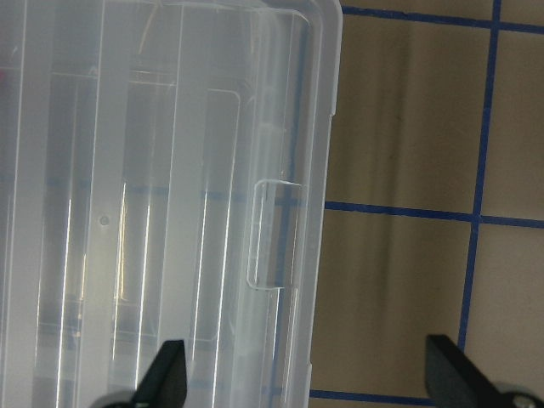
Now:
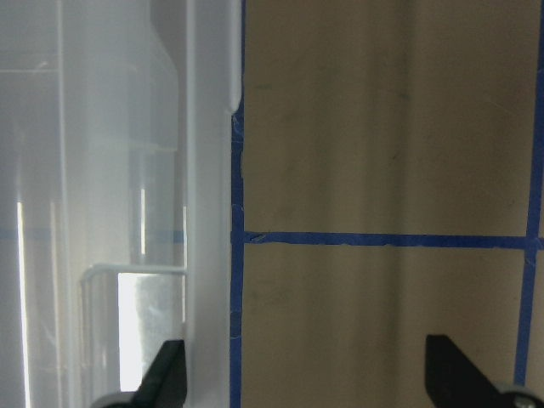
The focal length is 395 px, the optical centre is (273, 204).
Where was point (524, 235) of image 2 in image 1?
[471, 212]
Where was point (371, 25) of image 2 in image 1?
[381, 73]
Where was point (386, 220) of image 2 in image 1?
[383, 197]
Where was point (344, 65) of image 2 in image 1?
[362, 96]
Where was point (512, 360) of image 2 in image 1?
[461, 296]
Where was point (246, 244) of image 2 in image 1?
[291, 207]
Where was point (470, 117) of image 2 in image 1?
[440, 135]
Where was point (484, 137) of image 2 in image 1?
[448, 147]
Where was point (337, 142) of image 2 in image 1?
[355, 144]
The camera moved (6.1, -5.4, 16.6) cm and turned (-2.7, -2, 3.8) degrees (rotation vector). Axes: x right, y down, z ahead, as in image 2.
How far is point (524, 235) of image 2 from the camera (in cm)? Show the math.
Same point in image 1: (471, 212)
Lens distortion: small
Corrected for the turn = (471, 212) rotated by (2.7, 2, -3.8) degrees = (488, 180)
Shift in y = 180 - 235 = -55 px
Pixels from centre = 180 - 204 = -24 px
Depth = (focal length * move down - pixels from centre * move ahead) / shift = (395 * (-5.4) - (-24) * 16.6) / (-55) = (-2133 - (-398.4)) / (-55) = -1734.6 / (-55) = 31.5 cm
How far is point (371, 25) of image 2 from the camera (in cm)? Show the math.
Same point in image 1: (381, 73)
Lens distortion: small
Corrected for the turn = (381, 73) rotated by (2.7, 2, -3.8) degrees = (388, 43)
Shift in y = 43 - 25 = 18 px
Pixels from centre = 43 - 204 = -161 px
Depth = (focal length * move down - pixels from centre * move ahead) / shift = (395 * (-5.4) - (-161) * 16.6) / 18 = (-2133 - (-2672.6)) / 18 = 539.6 / 18 = 30.0 cm
